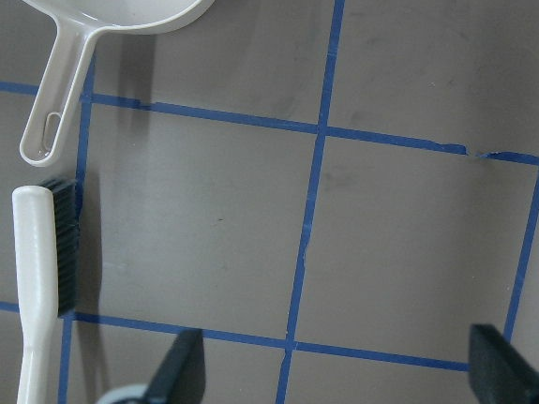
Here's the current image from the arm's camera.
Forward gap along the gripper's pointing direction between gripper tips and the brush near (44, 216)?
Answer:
248 millimeters
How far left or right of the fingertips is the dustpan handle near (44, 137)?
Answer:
Left by 260 millimeters
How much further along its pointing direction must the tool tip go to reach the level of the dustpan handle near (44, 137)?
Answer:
263 millimeters
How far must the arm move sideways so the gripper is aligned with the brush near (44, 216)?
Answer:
Left by 255 millimeters
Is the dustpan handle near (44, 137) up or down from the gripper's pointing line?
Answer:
Up
